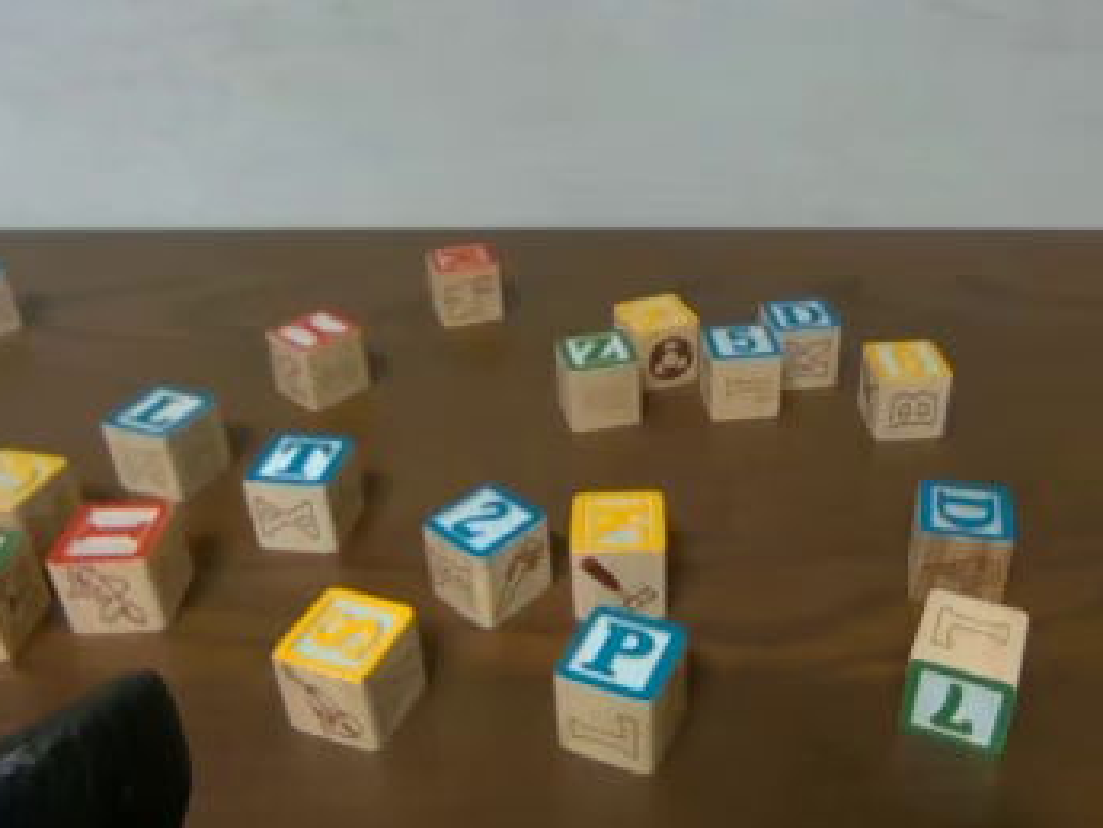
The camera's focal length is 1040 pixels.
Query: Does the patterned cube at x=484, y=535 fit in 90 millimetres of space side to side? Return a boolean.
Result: True
